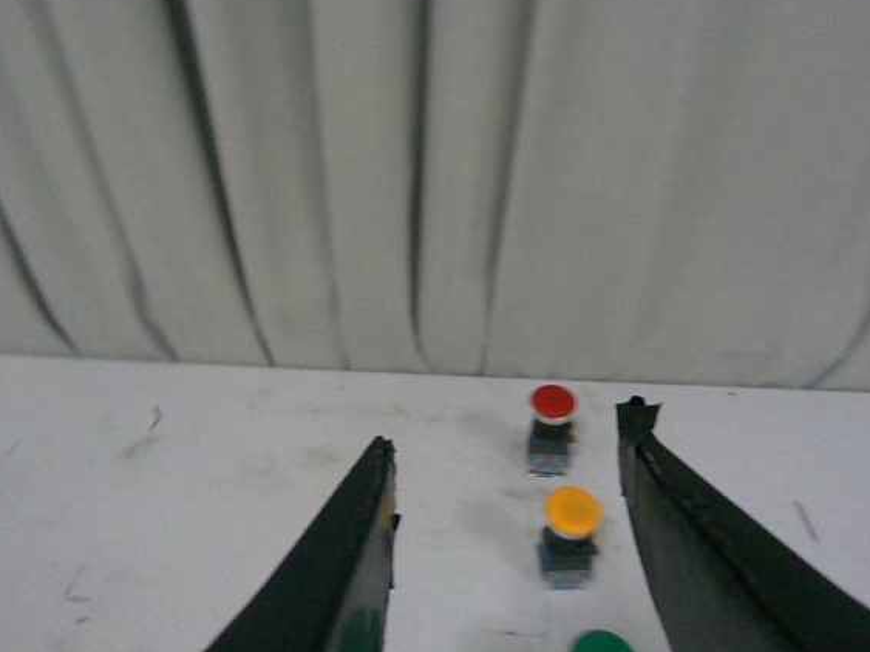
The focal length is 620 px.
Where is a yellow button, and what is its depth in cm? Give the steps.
Location: (570, 535)
Edge pixels: (544, 512), (601, 512)
Apparent size = 601 - 544 = 57 px
Real size ~ 3.7 cm
Distance from the camera = focal length * real size / apparent size = 620 * 3.7 / 57 = 40.2 cm
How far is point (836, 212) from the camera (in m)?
0.471
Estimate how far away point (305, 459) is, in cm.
55.0
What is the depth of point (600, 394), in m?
0.611
